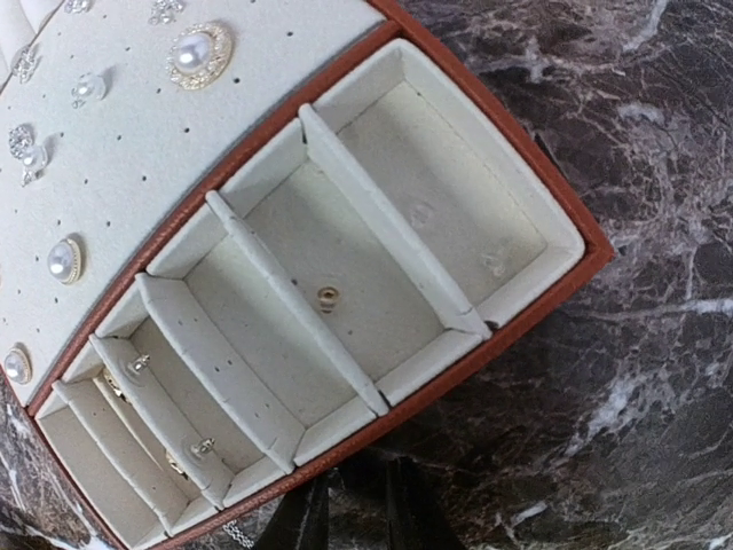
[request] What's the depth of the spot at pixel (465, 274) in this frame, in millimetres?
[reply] 88
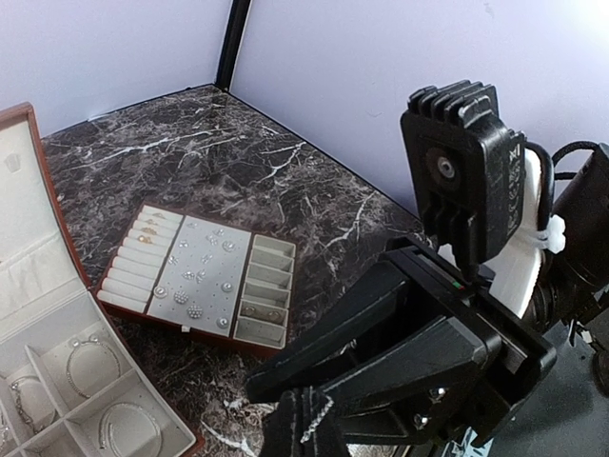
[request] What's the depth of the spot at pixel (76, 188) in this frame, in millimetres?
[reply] 400
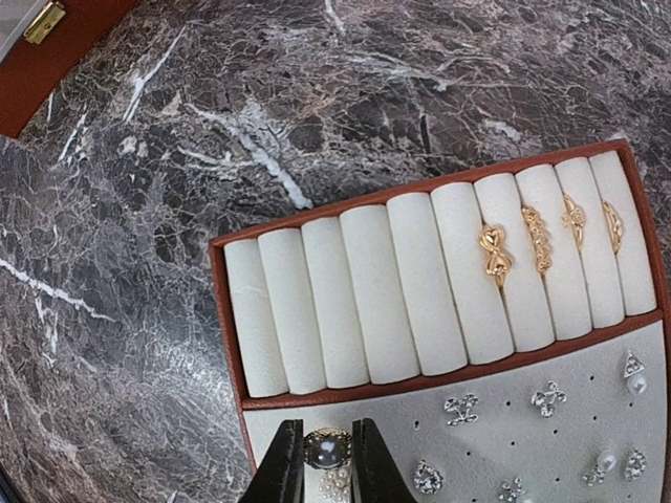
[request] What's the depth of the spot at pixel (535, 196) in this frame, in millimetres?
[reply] 99
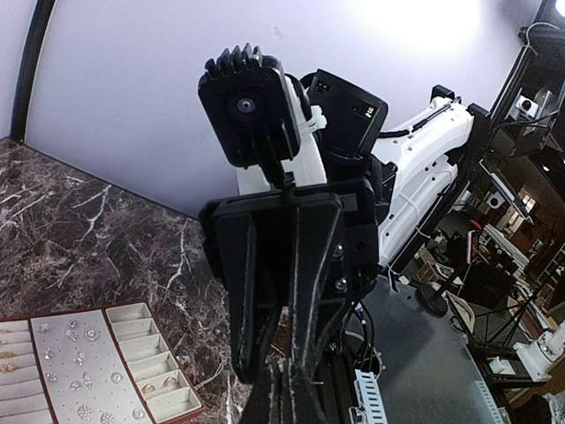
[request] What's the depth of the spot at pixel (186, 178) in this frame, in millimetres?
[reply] 622
